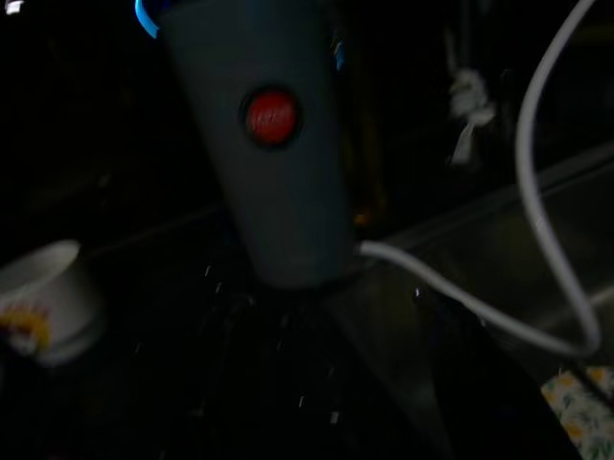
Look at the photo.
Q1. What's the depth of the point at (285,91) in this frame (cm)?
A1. 27.9 cm

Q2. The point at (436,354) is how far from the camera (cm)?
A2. 8.8 cm

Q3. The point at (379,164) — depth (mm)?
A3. 409 mm

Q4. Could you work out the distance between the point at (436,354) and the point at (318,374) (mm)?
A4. 199 mm

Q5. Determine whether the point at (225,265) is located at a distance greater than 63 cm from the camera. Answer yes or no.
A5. no

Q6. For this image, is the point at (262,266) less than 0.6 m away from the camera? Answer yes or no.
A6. yes

